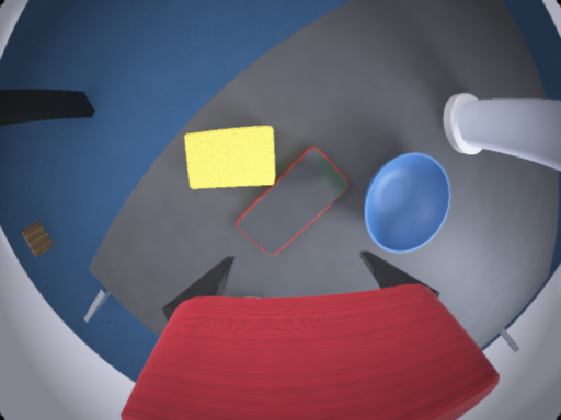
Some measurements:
Input: Quick one: lateral offset from the jaws to the sponge (cm)?
Output: left 6.3
Input: Determine the displacement, expressed in the gripper frame, that brings the fingertips to the bowl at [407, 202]. Measure in cm.
Output: right 16.1 / up 0.5 / forward 12.7
Input: Before grasping the spot at [173, 202], what lateral and vertical alignment move is needed (cm)?
Output: left 16.1 / up 0.1
Input: Report the horizontal and vertical correction that brings the gripper in line with the spot at [503, 156]. Measure in cm.
Output: right 38.7 / up 9.6
